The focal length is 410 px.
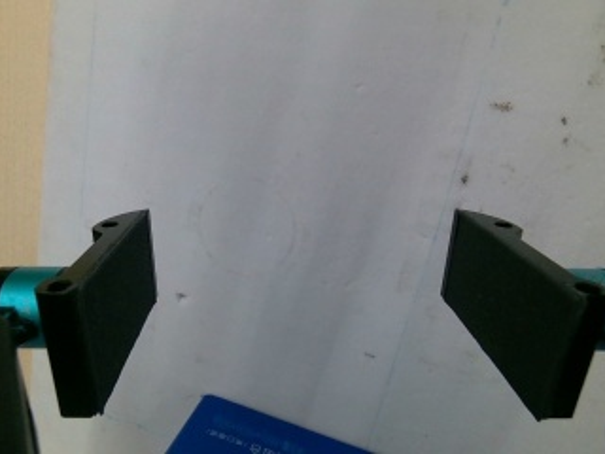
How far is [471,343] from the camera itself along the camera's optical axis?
0.637 ft

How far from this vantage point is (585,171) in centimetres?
17.2

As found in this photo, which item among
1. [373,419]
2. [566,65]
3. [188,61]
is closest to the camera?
[566,65]

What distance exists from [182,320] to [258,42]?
14.4cm

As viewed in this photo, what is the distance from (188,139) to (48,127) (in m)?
0.08

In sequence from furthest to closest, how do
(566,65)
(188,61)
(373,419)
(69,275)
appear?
(373,419)
(188,61)
(566,65)
(69,275)

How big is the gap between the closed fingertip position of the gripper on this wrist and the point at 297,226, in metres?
0.08

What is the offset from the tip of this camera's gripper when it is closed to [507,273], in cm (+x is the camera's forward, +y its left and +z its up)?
(-2.7, -4.2, -0.2)

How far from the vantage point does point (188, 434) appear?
0.19 metres

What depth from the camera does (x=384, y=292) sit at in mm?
195

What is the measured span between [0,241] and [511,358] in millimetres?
262

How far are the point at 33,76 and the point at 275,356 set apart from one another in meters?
0.19

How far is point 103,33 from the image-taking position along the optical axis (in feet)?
0.62

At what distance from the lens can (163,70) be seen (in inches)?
7.45

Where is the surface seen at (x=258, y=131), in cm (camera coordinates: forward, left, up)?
(18.8, 2.1, 4.4)

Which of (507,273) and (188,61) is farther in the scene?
(188,61)

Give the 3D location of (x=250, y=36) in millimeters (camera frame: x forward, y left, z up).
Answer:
(180, 23, 84)

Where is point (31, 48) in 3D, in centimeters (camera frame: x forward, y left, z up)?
(19.7, 13.9, 9.2)

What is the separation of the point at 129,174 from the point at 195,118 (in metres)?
0.05

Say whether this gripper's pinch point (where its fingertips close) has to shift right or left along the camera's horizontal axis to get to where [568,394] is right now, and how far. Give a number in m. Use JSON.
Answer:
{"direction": "right", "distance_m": 0.046}

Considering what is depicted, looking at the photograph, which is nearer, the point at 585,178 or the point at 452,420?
the point at 585,178

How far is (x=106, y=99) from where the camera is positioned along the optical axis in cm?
19.7

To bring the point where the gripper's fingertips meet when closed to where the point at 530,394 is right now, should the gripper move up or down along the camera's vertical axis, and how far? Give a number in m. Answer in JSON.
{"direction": "down", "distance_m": 0.023}

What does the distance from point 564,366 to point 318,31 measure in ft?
0.50

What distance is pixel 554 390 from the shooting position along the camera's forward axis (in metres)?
0.07

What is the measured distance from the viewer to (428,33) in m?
0.17

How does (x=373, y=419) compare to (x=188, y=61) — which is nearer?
(x=188, y=61)
